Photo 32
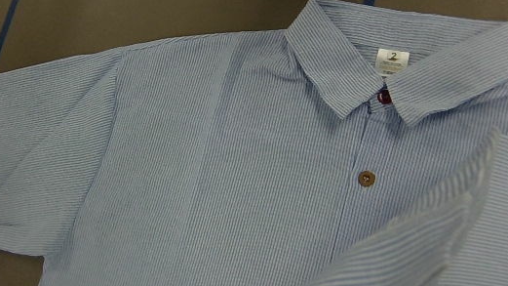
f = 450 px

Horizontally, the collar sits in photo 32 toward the right.
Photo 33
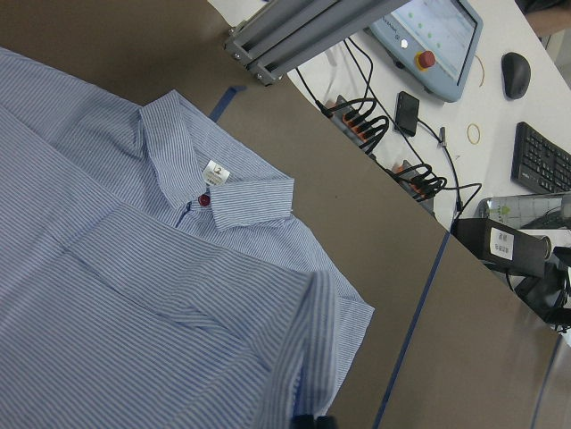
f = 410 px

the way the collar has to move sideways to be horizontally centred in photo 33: right.
